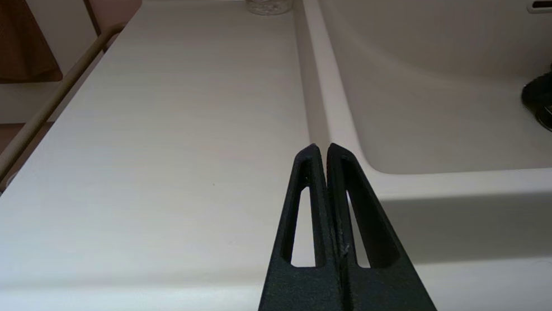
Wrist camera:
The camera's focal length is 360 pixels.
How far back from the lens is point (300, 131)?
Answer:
300 mm
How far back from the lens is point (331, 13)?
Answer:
430 mm
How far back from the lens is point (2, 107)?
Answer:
670 mm
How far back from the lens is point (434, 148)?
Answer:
350 mm
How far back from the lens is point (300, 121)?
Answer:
312 mm
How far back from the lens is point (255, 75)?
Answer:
375 mm
